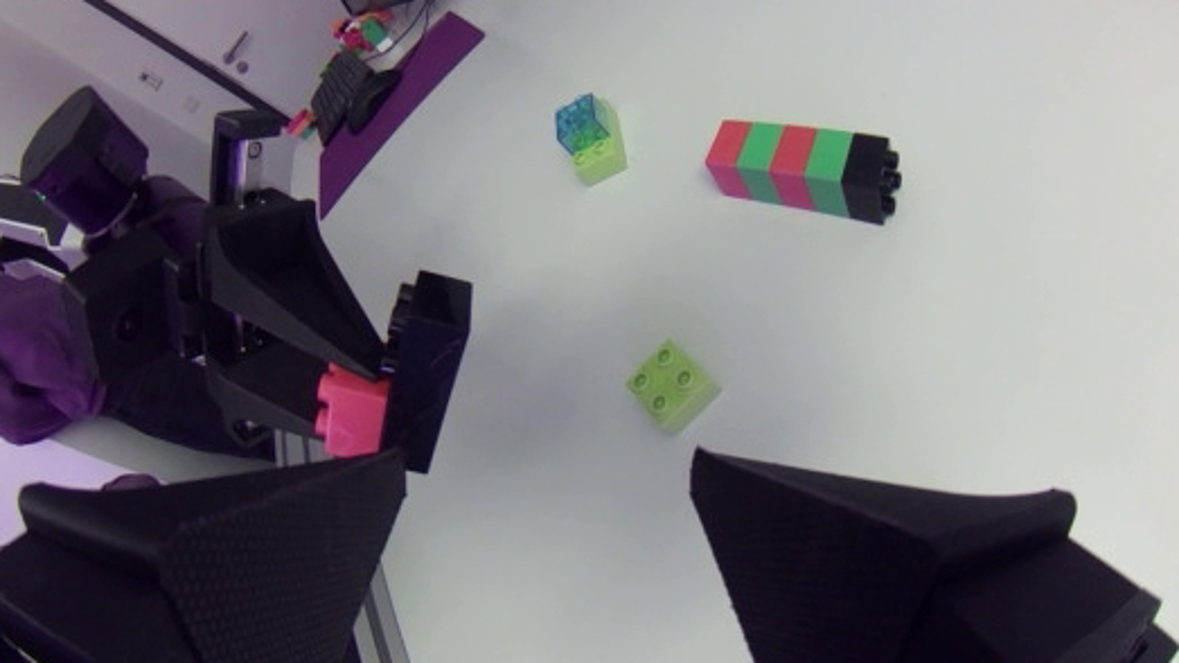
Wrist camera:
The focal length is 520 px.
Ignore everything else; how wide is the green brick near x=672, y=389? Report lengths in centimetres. 3.6
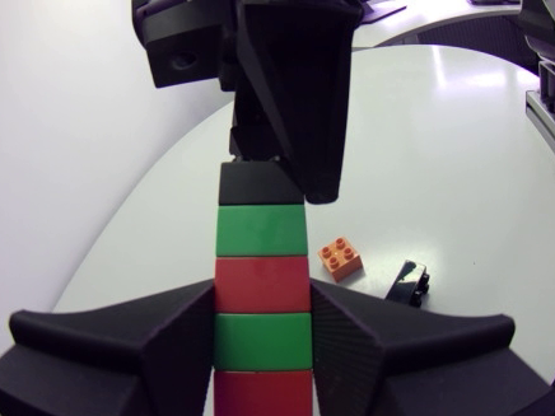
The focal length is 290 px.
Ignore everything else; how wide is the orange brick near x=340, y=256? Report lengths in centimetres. 2.9
